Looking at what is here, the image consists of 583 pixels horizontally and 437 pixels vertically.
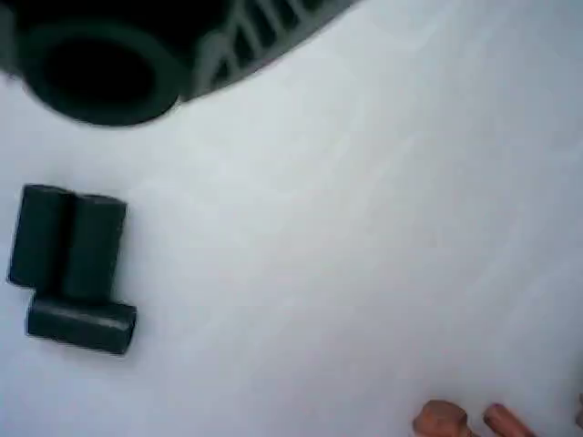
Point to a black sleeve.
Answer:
(92, 77)

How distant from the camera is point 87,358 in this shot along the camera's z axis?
0.286 meters

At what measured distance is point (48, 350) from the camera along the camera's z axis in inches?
11.10

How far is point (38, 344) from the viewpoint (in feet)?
0.922

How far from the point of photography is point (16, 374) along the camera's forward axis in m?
0.275

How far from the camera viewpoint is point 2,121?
30.6 cm

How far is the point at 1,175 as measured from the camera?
0.298 meters
